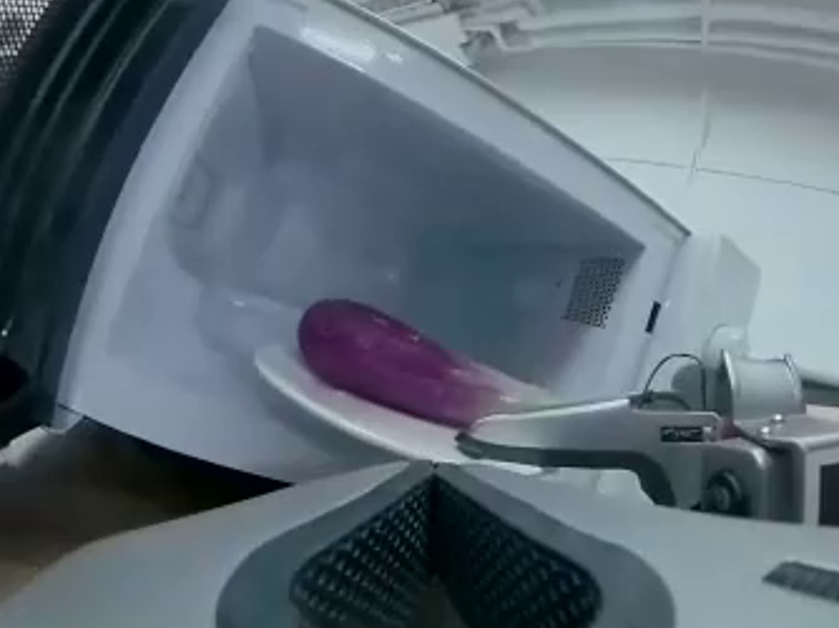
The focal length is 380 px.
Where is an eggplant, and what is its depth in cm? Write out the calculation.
Pixel: (390, 357)
Edge pixels: (402, 412), (430, 337)
Apparent span = sqrt((430 - 402)^2 + (412 - 337)^2) = 80 px
True span: about 4.1 cm
Depth = focal length * true span / apparent span = 380 * 4.1 / 80 = 19.5 cm
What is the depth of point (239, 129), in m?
0.251
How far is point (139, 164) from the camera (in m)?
0.130
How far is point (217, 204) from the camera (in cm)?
32.8
